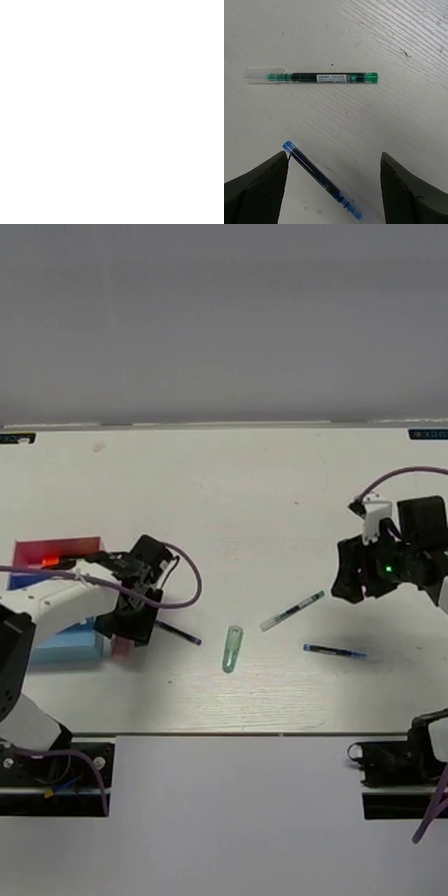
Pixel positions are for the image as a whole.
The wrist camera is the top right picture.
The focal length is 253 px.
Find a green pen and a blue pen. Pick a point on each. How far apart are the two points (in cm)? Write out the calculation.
Green pen: at (321, 77), depth ≈ 24.6 cm
Blue pen: at (325, 179), depth ≈ 27.0 cm
Gap across the image ≈ 10.4 cm
Depth gap = 27.0 - 24.6 = 2.4 cm
Straight-line distance = √(gap across the image² + depth gap²) = √(10.4² + 2.4²) = 10.7 cm
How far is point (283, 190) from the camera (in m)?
0.140
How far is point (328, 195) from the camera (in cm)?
27.5
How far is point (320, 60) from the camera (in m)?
0.251
